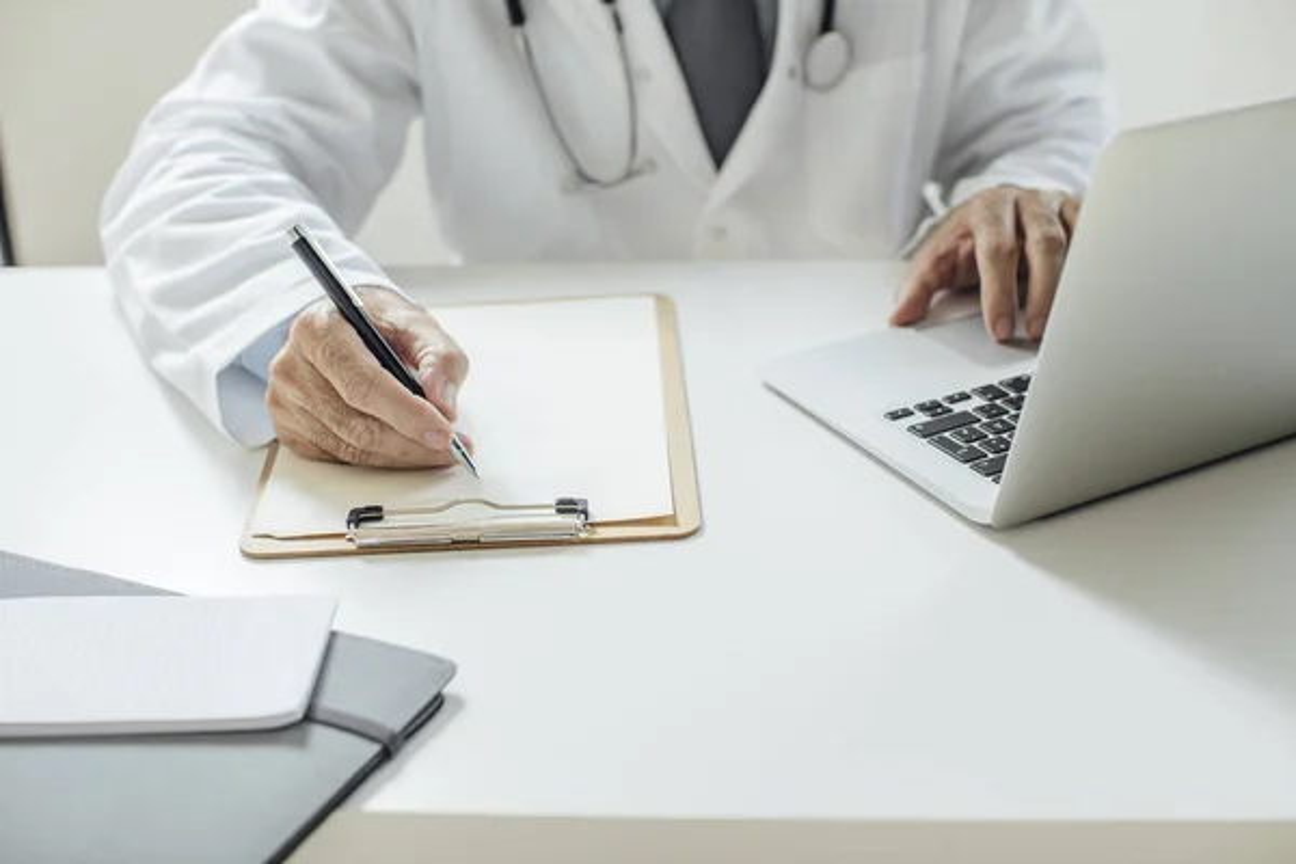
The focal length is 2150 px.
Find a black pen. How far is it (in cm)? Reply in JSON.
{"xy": [363, 325], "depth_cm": 113.6}
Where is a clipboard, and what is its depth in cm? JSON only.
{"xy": [504, 513], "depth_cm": 108.8}
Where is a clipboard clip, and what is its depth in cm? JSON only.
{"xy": [467, 523], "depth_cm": 107.3}
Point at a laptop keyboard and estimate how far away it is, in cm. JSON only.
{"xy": [970, 424], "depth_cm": 115.9}
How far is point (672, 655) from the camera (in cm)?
98.8
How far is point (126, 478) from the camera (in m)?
1.149
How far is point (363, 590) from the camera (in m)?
1.039
